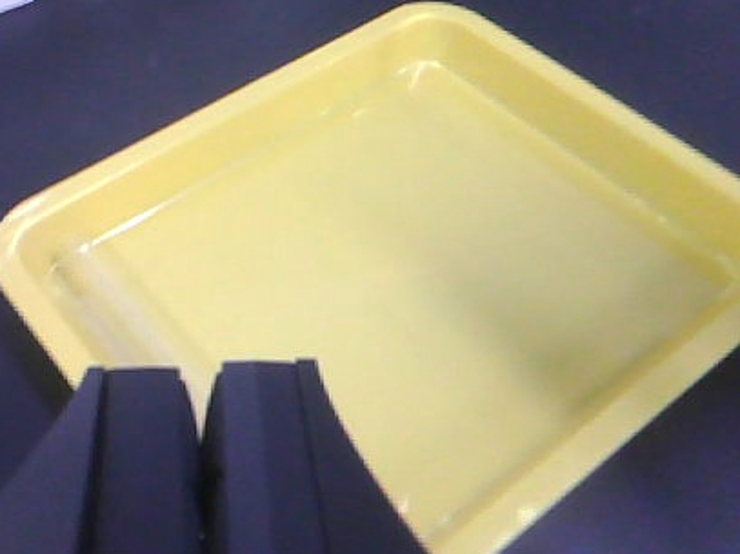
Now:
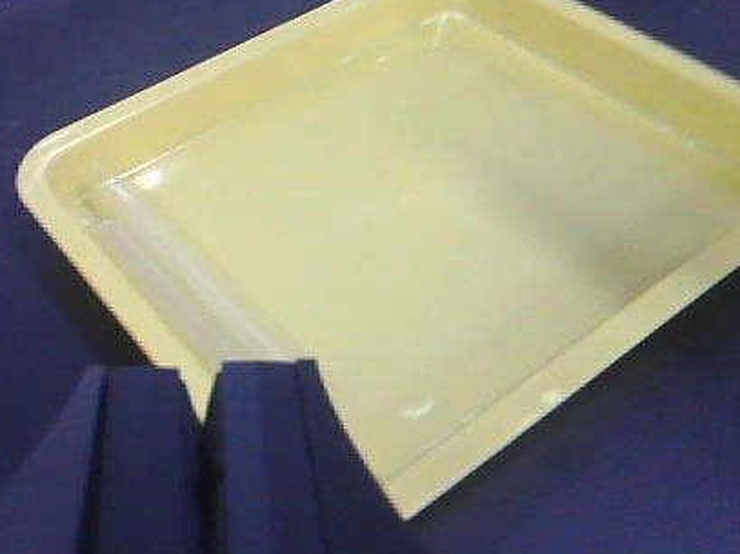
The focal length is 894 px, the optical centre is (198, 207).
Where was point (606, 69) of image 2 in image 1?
[582, 136]
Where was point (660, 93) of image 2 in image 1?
[635, 168]
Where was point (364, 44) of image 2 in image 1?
[341, 95]
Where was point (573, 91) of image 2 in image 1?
[548, 154]
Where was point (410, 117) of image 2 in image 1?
[386, 179]
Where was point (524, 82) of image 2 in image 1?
[500, 142]
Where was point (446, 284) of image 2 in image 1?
[422, 371]
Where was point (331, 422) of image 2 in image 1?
on the gripper
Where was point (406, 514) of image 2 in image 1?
out of view
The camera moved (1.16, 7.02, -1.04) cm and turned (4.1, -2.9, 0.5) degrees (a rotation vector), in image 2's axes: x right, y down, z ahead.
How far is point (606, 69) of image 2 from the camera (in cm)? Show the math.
Match in image 1: (582, 136)
Lens distortion: small
Corrected for the turn = (582, 136) rotated by (-4.1, 2.9, -0.5) degrees = (635, 196)
Parallax in y = 196 − 69 = 127 px
Pixels from centre = 196 − 207 = -11 px
Depth = (focal length × move down − pixels from centre × move ahead) ÷ parallax = (894 × 7.02 − (-11) × (-1.04)) ÷ 127 = (6275.88 − 11.44) ÷ 127 = 6264.44 ÷ 127 = 49.3 cm
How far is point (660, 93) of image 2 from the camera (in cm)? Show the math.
Match in image 1: (635, 168)
Lens distortion: small
Corrected for the turn = (635, 168) rotated by (-4.1, 2.9, -0.5) degrees = (692, 228)
Parallax in y = 228 − 93 = 135 px
Pixels from centre = 228 − 207 = 21 px
Depth = (focal length × move down − pixels from centre × move ahead) ÷ parallax = (894 × 7.02 − 21 × (-1.04)) ÷ 135 = (6275.88 − (-21.84)) ÷ 135 = 6297.72 ÷ 135 = 46.6 cm
